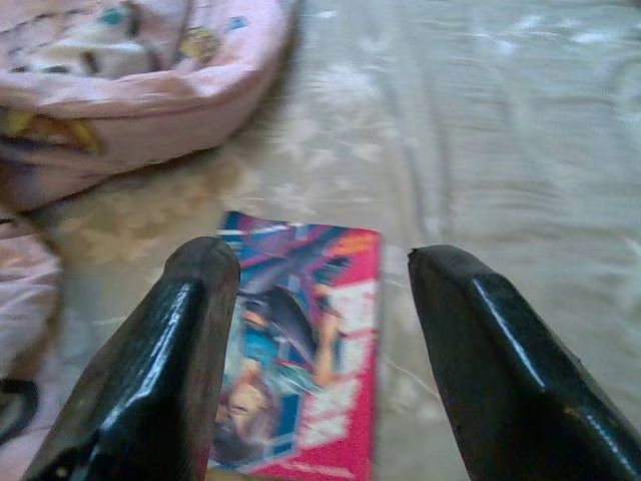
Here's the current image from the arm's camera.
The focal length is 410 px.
How far away from the viewer does point (34,255) sit?
(A) 31.0cm (B) 15.2cm
A
checking depth order, point (238,133) or point (334,299) nearer the camera?
(A) point (238,133) (B) point (334,299)
B
What is the distance between the camera and point (486,289)?
(A) 7.1cm (B) 3.3cm
A
how far is it point (247,60) to point (238,133)
(A) 2.2cm (B) 7.9cm (C) 1.2cm (D) 4.2cm
B
what depth is point (247,60) at
(A) 60.2cm (B) 42.6cm
B
Quick one: depth of point (269,300)?
(A) 31.8cm (B) 59.7cm
A
